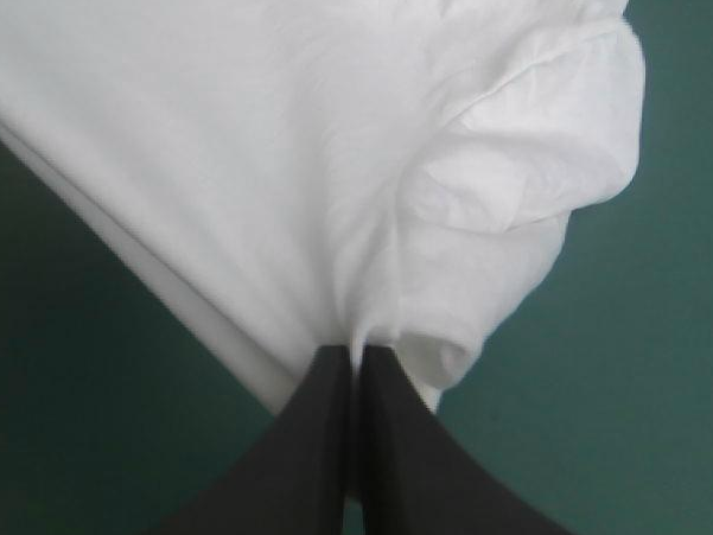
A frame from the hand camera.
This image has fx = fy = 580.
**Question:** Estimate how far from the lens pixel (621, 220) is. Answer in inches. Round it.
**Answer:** About 10 in

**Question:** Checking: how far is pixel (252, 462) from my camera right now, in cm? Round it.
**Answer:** About 8 cm

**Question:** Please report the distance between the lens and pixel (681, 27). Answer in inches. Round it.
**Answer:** About 10 in

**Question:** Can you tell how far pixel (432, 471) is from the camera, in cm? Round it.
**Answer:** About 8 cm

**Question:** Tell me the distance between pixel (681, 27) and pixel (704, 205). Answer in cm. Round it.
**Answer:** About 8 cm

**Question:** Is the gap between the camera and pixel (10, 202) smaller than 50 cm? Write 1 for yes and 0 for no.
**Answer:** 1

